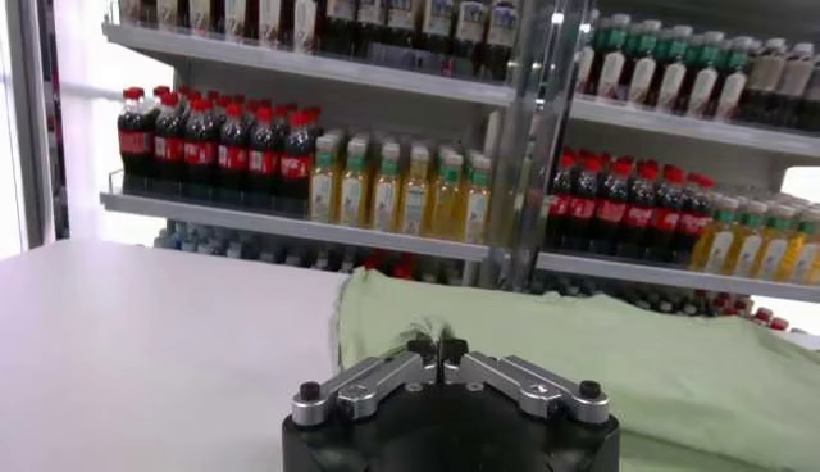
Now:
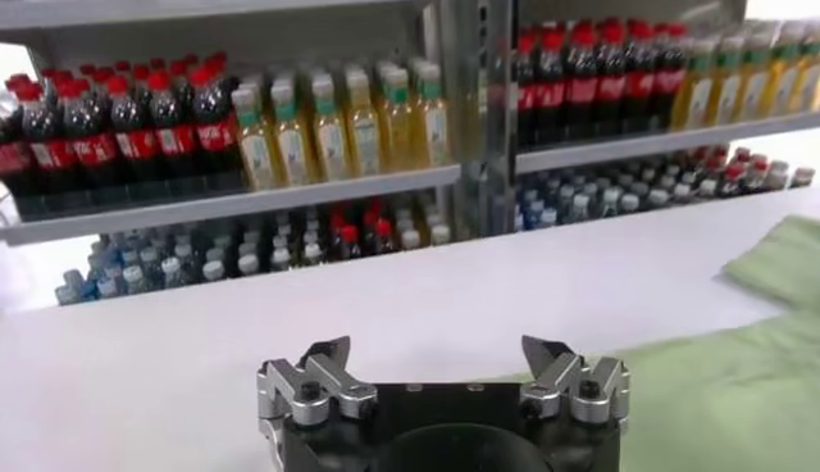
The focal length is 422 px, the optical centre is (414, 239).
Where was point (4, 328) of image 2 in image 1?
[112, 251]
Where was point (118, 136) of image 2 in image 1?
[220, 147]
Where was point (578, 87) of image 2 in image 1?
[608, 208]
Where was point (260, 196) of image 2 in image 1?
[312, 225]
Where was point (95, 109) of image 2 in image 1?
[210, 123]
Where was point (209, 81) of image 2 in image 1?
[302, 125]
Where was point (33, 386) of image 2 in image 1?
[128, 289]
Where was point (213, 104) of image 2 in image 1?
[300, 142]
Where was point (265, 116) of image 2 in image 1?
[338, 162]
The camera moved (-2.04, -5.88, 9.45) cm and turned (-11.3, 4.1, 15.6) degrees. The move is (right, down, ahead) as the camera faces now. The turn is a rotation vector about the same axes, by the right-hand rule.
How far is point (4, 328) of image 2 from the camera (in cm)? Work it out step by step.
Match in image 1: (112, 251)
Lens distortion: small
Corrected for the turn = (112, 251) rotated by (11.3, -4.1, -15.6) degrees = (70, 256)
Shift in y = 256 - 328 = -72 px
Pixels from centre = 256 - 239 = 17 px
Depth = (focal length * move down - pixels from centre * move ahead) / shift = (422 * (-5.88) - 17 * 9.45) / (-72) = (-2481.36 - 160.65) / (-72) = -2642.01 / (-72) = 36.7 cm
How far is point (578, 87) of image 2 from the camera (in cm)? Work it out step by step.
Match in image 1: (608, 208)
Lens distortion: small
Corrected for the turn = (608, 208) rotated by (11.3, -4.1, -15.6) degrees = (554, 76)
Shift in x = 554 - 578 = -24 px
Pixels from centre = 554 - 414 = 140 px
Depth = (focal length * move right - pixels from centre * move ahead) / shift = (422 * (-2.04) - 140 * 9.45) / (-24) = (-860.88 - 1323) / (-24) = -2183.88 / (-24) = 91.0 cm
